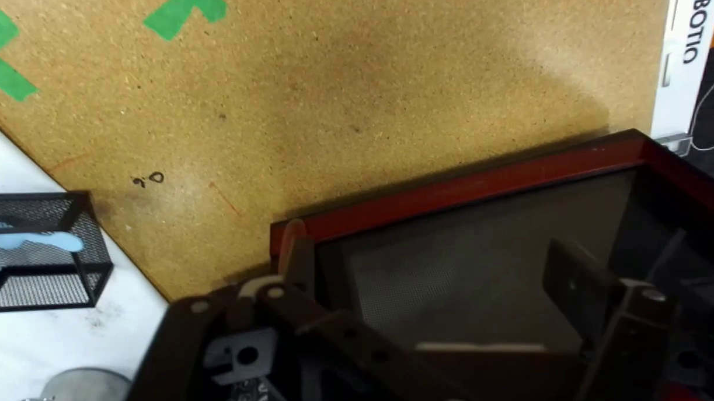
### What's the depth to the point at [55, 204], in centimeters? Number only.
38.6

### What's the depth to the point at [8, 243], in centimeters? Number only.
39.4

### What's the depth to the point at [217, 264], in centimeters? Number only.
49.1

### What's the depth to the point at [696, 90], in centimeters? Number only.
45.1

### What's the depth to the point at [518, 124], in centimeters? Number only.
44.2

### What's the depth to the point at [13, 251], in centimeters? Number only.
41.5

